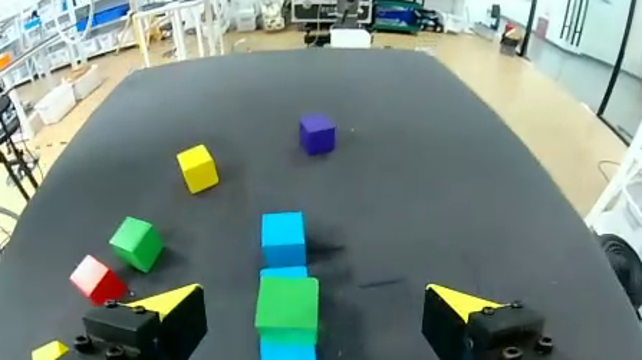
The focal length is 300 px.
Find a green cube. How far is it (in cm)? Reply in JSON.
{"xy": [135, 243], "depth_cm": 19.8}
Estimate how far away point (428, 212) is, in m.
0.267
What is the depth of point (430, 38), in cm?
339.2
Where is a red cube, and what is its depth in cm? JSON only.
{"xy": [94, 278], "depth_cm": 16.9}
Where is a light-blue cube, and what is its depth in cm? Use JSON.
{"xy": [282, 228], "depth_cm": 21.5}
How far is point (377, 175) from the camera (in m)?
0.305
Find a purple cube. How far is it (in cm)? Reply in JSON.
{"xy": [318, 129], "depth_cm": 30.9}
